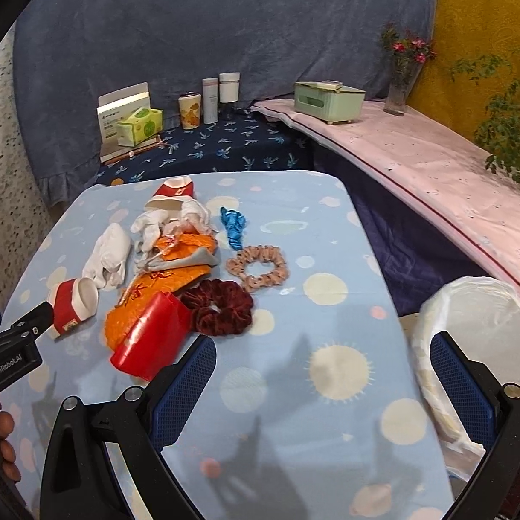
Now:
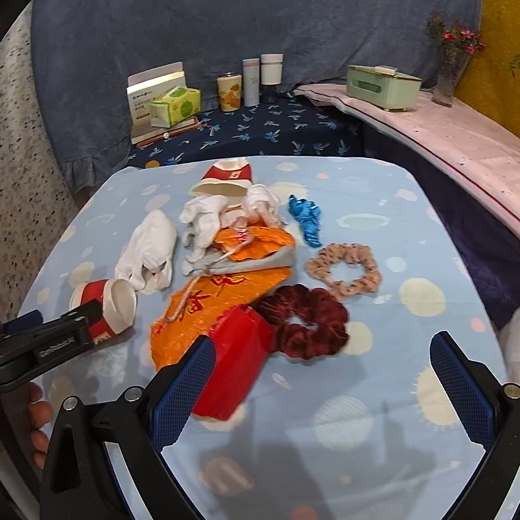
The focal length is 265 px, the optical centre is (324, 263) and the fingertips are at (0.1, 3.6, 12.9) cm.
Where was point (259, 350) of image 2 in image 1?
[178, 328]
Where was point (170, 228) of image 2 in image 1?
[125, 238]
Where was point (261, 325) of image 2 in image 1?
[179, 308]
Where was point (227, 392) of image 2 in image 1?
[152, 358]
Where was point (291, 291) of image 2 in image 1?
[208, 283]
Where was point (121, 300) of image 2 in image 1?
[86, 295]
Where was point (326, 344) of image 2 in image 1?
[231, 324]
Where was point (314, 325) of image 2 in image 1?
[224, 310]
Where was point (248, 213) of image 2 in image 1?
[181, 223]
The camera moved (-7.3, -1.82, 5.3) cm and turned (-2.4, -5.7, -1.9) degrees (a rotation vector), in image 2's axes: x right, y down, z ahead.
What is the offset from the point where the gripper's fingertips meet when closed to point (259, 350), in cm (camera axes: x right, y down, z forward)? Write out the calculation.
Match in image 1: (178, 328)
Lens distortion: too large to triangulate
Depth by eye ≈ 19.5 cm
Right of the camera ≈ -5.1 cm
Down from the camera ≈ 6.8 cm
From the fingertips = (right, down, depth) - fingertips = (-5.1, 6.8, 19.5) - (0.1, 3.6, 12.9) = (-5.2, 3.2, 6.6) cm
If I closed now, would that point be between the fingertips? no
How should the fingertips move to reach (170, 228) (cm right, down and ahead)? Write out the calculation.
Match in image 1: (125, 238)
Lens distortion: too large to triangulate
Depth by eye ≈ 27.6 cm
Right of the camera ≈ -18.4 cm
Down from the camera ≈ -4.2 cm
From the fingertips = (right, down, depth) - fingertips = (-18.4, -4.2, 27.6) - (0.1, 3.6, 12.9) = (-18.5, -7.8, 14.7) cm
If I closed now, would that point be between the fingertips? no
